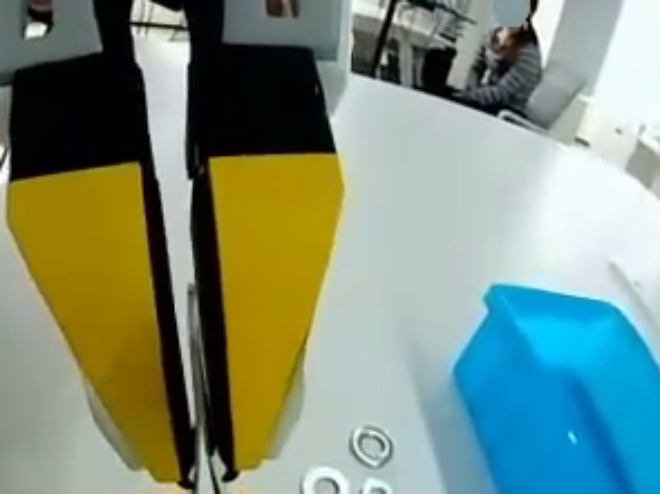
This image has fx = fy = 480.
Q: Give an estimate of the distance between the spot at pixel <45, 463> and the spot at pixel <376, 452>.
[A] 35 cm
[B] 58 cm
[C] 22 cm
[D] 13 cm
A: [D] 13 cm
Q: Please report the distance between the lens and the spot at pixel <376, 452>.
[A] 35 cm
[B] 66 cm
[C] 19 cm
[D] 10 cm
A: [C] 19 cm
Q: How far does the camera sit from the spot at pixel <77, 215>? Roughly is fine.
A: 6 cm
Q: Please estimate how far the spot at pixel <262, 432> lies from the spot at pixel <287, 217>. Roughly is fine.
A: 3 cm
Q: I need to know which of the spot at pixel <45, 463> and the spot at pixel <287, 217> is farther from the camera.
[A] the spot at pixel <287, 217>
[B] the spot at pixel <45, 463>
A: [B] the spot at pixel <45, 463>
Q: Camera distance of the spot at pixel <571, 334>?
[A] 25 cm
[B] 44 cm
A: [A] 25 cm
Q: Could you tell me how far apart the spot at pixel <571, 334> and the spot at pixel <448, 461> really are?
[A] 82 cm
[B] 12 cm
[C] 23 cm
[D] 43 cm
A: [B] 12 cm
